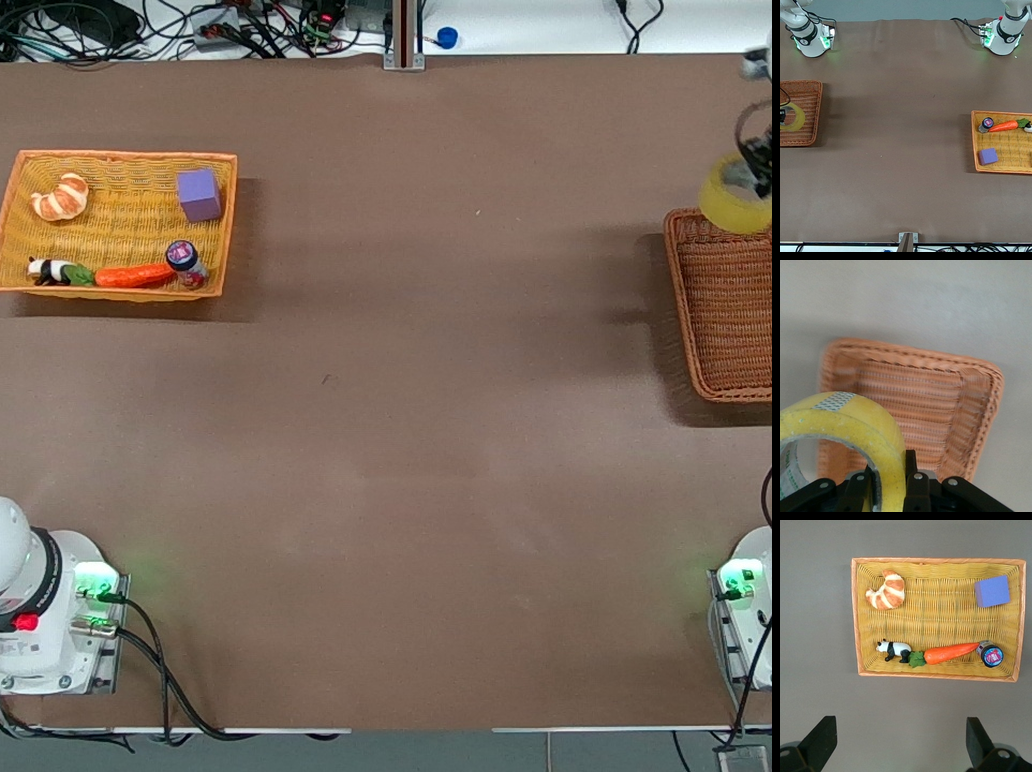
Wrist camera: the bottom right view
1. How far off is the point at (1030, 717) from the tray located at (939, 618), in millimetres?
~373 mm.
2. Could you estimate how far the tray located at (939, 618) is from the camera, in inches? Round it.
~23 in.
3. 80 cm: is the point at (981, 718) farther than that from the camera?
No.
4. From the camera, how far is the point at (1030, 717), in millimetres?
~594 mm.
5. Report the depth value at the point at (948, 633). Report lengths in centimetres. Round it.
~58 cm.
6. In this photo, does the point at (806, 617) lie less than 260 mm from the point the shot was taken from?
No.
